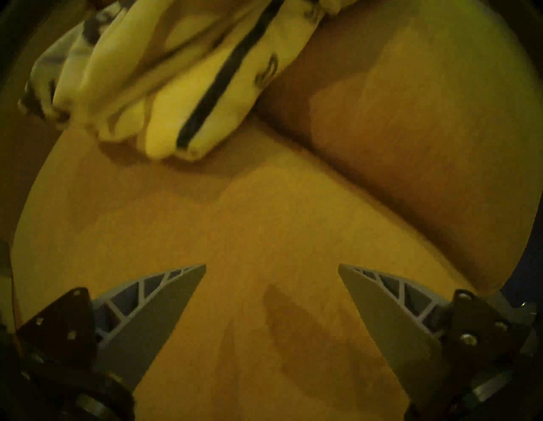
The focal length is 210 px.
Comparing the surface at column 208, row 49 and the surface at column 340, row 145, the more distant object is the surface at column 340, row 145.
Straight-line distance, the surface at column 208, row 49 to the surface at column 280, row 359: 0.255 m.
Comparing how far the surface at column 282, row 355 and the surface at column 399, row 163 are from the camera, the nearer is the surface at column 282, row 355.
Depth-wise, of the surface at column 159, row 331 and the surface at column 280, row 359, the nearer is the surface at column 159, row 331.
